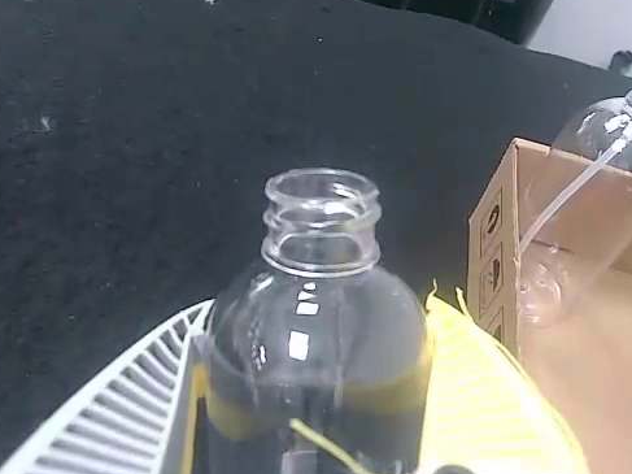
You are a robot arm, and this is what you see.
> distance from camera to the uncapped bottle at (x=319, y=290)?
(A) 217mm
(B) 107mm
B
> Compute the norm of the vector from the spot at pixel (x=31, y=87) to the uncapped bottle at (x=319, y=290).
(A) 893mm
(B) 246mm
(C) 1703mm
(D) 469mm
B
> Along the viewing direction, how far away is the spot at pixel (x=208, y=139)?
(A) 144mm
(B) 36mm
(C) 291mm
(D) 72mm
C
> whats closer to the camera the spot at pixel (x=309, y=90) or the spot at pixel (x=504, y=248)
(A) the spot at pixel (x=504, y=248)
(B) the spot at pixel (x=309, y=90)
A
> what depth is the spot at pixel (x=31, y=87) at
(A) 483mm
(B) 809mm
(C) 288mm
C
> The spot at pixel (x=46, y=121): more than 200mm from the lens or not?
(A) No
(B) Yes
B
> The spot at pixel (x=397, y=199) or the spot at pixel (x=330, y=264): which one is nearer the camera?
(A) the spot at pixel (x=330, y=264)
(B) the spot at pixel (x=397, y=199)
A
